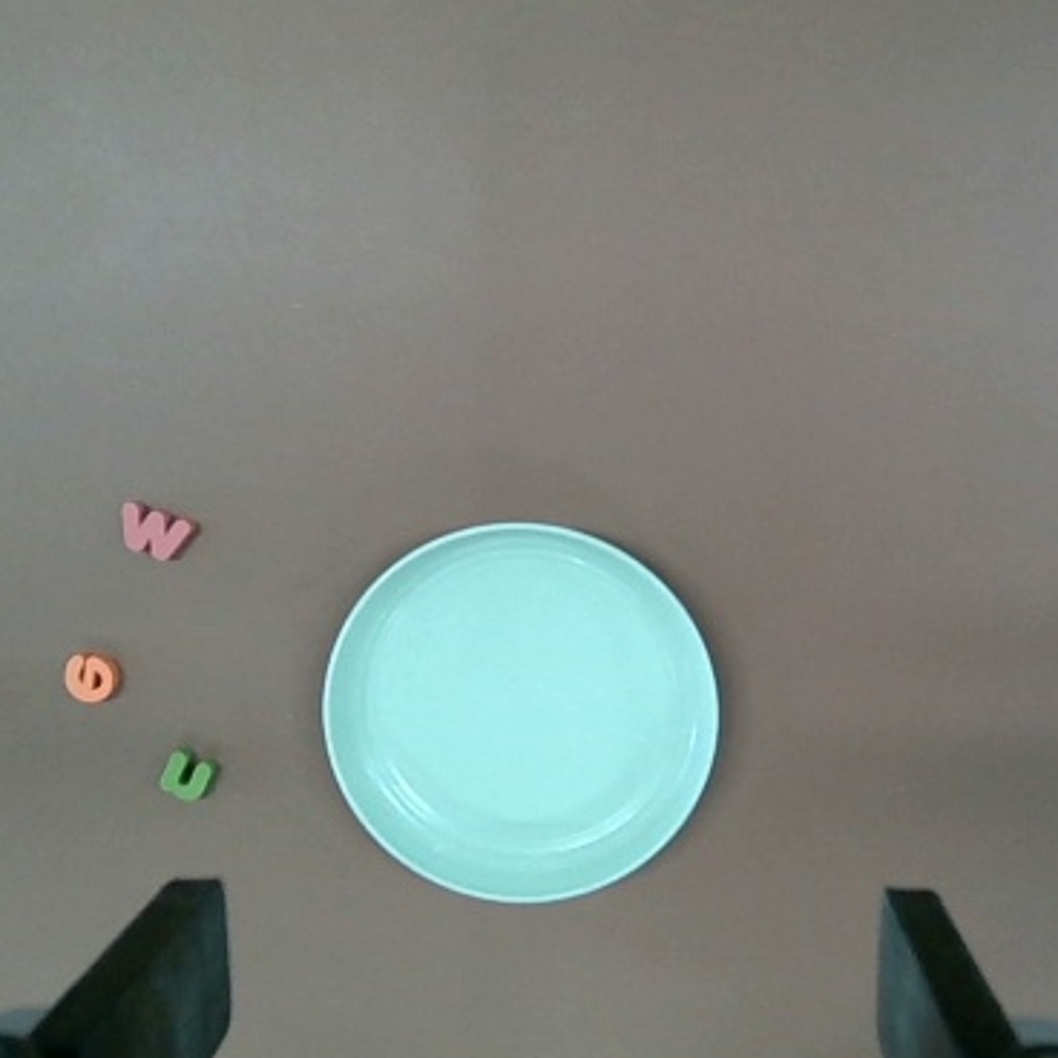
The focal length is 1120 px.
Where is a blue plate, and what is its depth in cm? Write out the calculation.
Position in the image: (518, 688)
Edges: (323, 713), (717, 713)
Apparent size = 717 − 323 = 394 px
True size ≈ 19.8 cm
Depth = focal length × true size / apparent size = 1120 × 19.8 / 394 = 56.3 cm
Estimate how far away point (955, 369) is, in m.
0.56
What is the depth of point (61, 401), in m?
0.57
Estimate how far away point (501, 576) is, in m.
0.57
